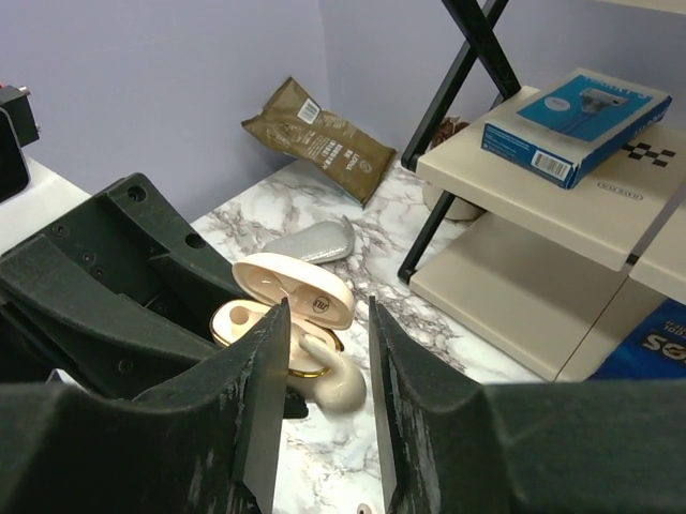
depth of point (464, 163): 46.4 centimetres
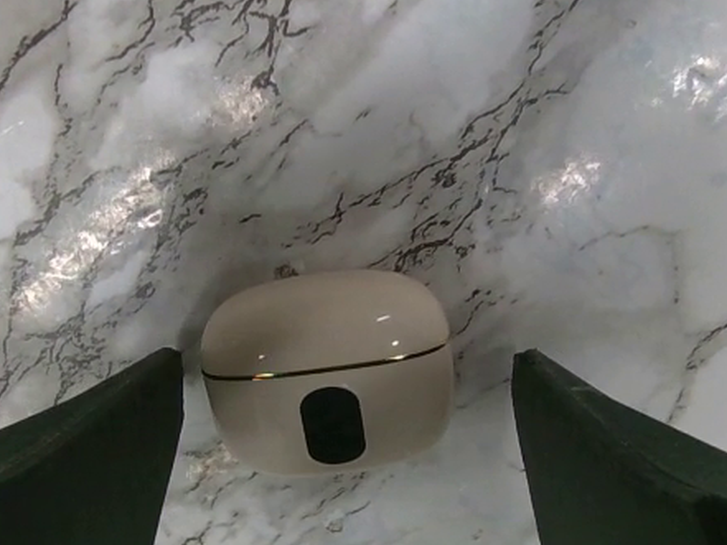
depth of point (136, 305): 14.9 centimetres
